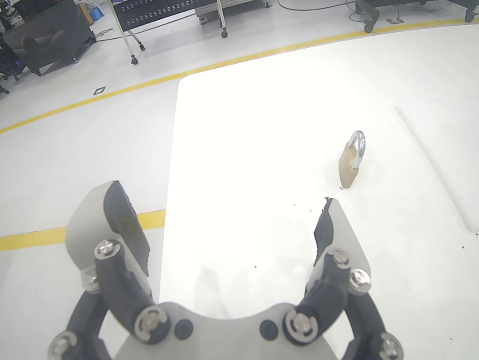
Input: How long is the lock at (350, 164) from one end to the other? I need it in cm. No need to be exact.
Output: 7cm.
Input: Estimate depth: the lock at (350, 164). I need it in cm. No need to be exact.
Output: I'd say 23cm.
